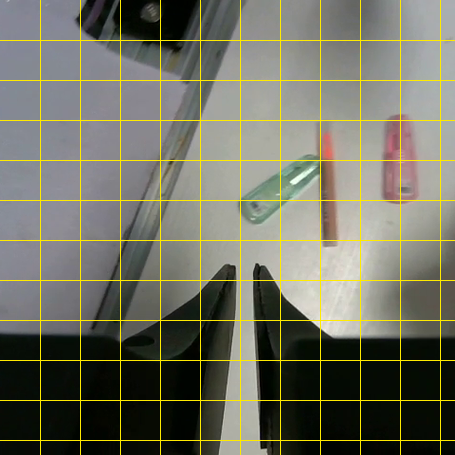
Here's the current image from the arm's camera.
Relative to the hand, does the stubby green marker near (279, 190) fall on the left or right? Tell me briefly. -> Right, I think.
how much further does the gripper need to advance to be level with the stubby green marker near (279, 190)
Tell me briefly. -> Roughly 167 millimetres ahead of the tips.
